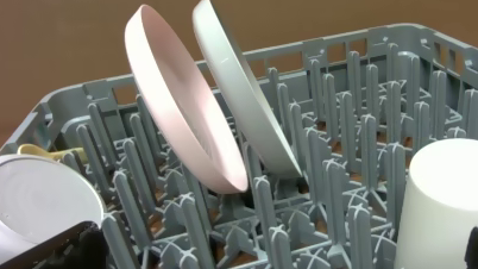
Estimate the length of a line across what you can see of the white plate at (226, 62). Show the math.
Physical size ≈ 15.1 cm
Edge pixels: (198, 5), (284, 178)
Size in pixels = sqrt((284 - 198)^2 + (178 - 5)^2) = 193 px
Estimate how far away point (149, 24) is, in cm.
32.3
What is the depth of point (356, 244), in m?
0.245
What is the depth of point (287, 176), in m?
0.305
